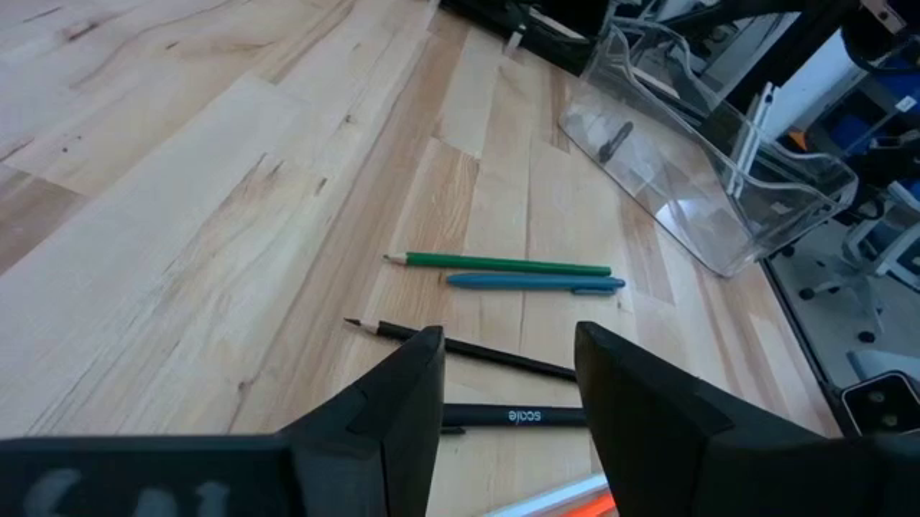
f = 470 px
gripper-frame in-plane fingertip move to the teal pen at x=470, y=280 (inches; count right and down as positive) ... -0.3, 1.9
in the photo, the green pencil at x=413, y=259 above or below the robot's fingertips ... above
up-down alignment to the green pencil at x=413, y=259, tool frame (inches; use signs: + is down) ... 1.3
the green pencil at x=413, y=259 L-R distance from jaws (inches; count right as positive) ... -1.6
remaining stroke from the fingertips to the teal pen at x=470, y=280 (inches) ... 6.3
